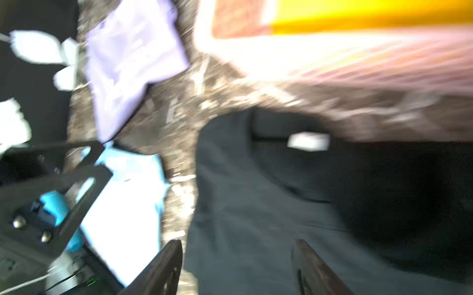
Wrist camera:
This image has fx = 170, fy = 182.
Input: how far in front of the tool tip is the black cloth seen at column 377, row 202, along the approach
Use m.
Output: 0.047
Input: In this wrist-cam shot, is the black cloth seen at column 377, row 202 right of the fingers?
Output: yes
